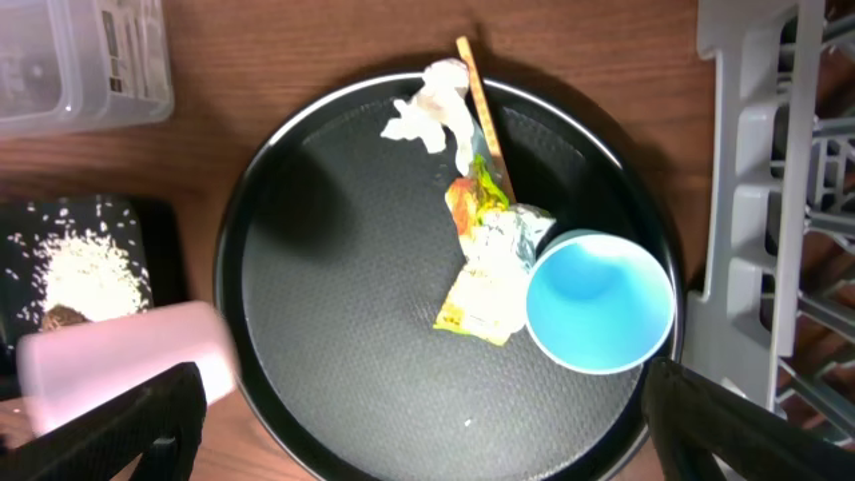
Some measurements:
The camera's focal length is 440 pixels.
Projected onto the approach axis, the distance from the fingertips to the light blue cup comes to 0.176m.
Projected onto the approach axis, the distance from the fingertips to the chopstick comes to 0.231m.
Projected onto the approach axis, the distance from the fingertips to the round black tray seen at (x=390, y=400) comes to 0.204m.
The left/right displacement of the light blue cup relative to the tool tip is 0.118m right.
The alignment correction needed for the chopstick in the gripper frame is 0.024m right and 0.067m up.
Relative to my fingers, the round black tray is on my left.
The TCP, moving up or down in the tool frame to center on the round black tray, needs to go 0.205m down.
